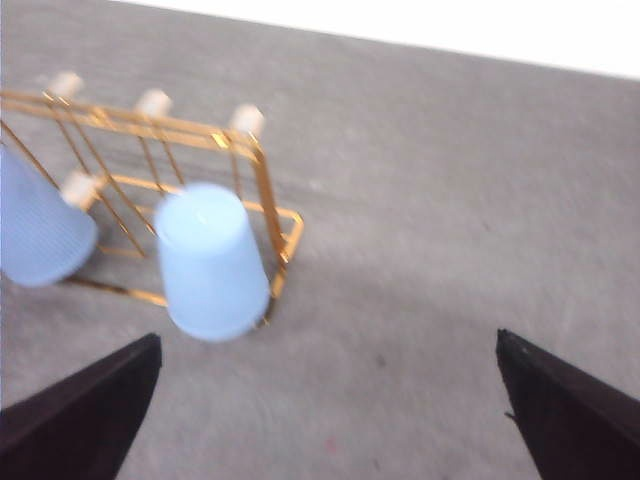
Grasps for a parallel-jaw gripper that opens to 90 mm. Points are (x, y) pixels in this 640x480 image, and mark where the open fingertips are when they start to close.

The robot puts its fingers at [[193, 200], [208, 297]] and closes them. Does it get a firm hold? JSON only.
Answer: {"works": false, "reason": "blocked"}

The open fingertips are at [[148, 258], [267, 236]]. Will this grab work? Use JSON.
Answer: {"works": true}

